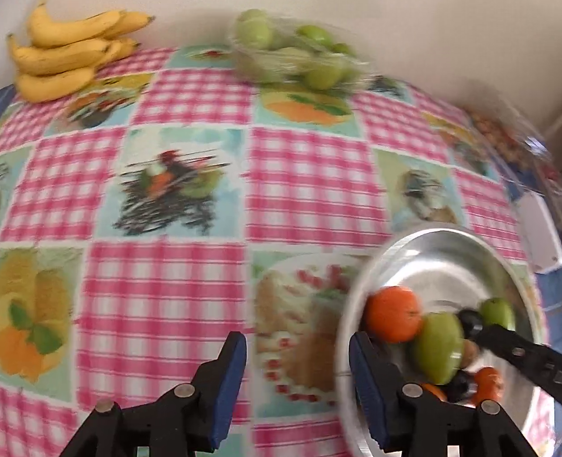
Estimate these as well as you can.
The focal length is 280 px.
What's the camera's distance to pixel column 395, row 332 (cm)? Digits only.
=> 15.6
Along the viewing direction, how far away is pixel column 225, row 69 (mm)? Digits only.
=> 310
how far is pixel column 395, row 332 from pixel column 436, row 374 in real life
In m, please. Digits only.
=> 0.048
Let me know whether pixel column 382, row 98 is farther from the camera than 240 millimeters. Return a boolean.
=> true
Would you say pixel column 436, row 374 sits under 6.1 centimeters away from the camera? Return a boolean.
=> false
